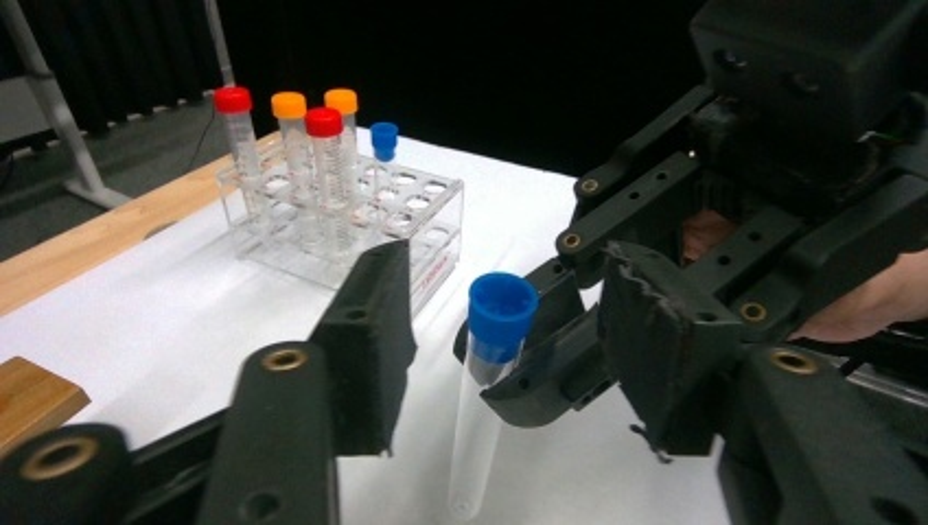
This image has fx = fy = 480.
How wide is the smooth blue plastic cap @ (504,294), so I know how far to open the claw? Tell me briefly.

Close to 0.015 meters.

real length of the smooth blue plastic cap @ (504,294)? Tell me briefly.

around 0.022 meters

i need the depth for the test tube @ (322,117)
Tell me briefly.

The camera is 0.271 meters from the test tube @ (322,117).

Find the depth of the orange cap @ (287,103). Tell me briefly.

I'd estimate 0.308 meters.

